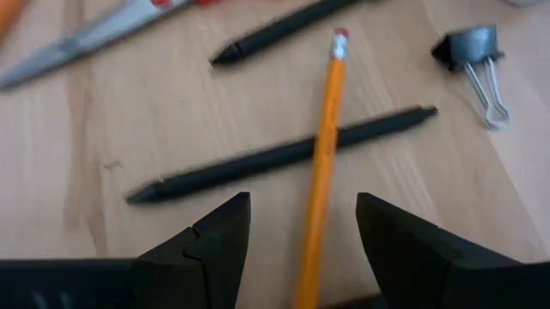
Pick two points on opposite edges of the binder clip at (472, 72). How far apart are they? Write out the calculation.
Real size: about 5.5 cm
Endpoints: (461, 31), (488, 128)
Size in the image = sqrt((488 - 461)^2 + (128 - 31)^2) = 101 px
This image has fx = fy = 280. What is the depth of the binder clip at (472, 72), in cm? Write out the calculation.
Distance = focal length * real size / size in the image = 280 * 5.5 / 101 = 15.2 cm
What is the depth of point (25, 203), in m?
0.106
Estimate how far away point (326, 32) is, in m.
0.154
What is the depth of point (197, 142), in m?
0.123
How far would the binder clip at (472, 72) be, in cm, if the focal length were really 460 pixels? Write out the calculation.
Distance = focal length * real size / size in the image = 460 * 5.5 / 101 = 25.0 cm
